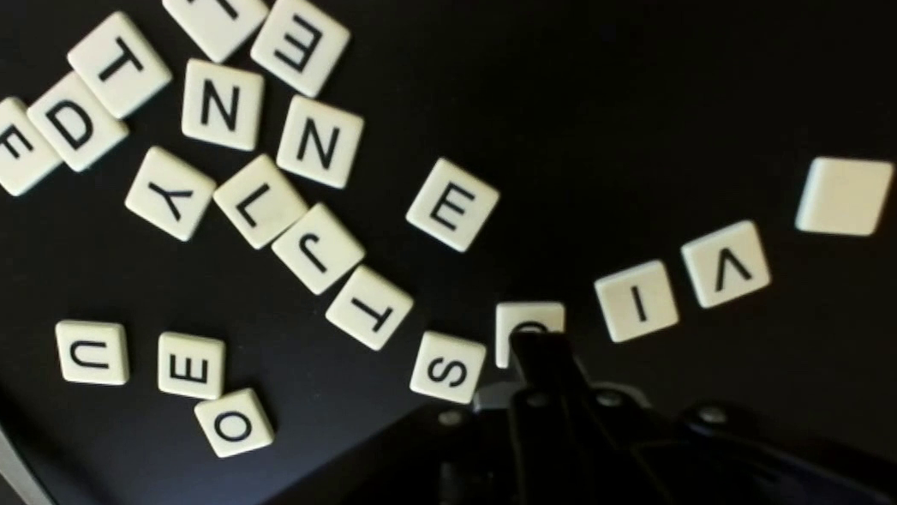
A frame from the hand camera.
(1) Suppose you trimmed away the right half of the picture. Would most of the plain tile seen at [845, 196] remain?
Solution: No
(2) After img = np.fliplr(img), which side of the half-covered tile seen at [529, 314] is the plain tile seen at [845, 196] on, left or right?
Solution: Left
